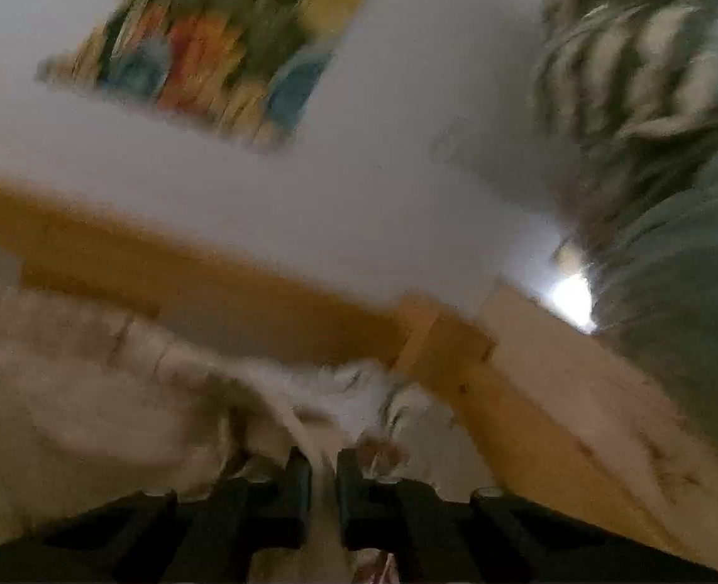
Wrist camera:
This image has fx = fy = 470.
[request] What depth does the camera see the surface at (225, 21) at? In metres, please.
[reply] approx. 0.350 metres
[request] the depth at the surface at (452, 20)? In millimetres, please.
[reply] approx. 407 millimetres
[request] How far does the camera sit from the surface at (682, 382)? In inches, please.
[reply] approx. 8.1 inches
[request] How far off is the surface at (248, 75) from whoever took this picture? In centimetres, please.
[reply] approx. 37.2 centimetres
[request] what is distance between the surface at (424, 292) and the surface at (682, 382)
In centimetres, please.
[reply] approx. 29.7 centimetres
